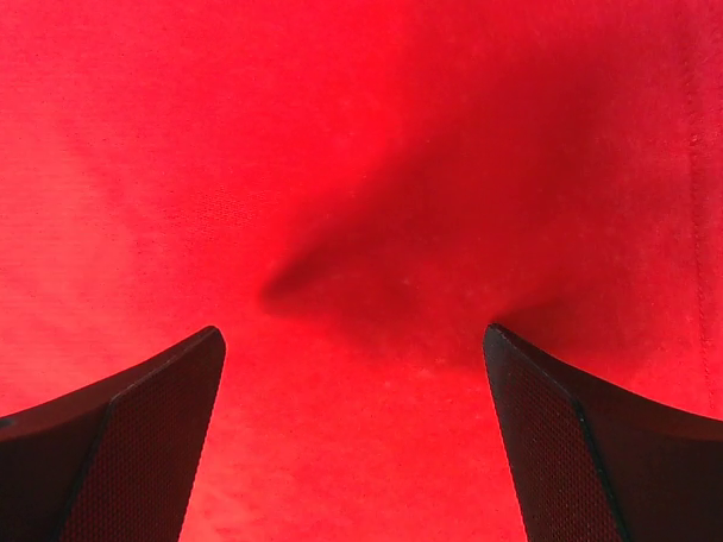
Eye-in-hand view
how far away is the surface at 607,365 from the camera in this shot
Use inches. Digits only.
5.7
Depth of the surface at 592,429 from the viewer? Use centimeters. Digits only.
7.5
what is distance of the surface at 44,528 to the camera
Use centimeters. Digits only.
6.9
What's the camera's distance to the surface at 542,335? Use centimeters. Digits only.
14.6
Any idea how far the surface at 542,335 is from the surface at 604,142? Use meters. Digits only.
0.061
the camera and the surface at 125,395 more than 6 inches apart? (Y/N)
N
